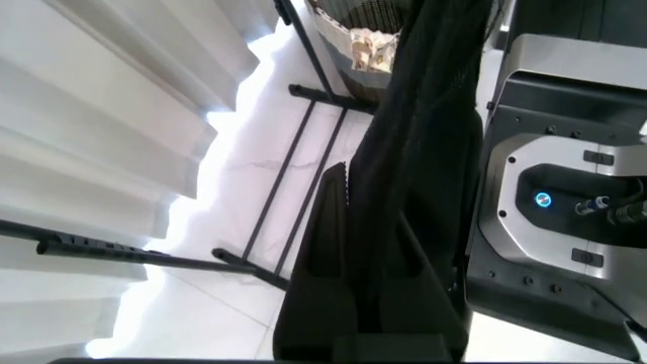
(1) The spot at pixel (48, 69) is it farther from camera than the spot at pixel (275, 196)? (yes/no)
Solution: No.
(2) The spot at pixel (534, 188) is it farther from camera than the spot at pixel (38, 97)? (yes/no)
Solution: No.
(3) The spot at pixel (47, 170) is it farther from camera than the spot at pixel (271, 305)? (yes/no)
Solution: No.
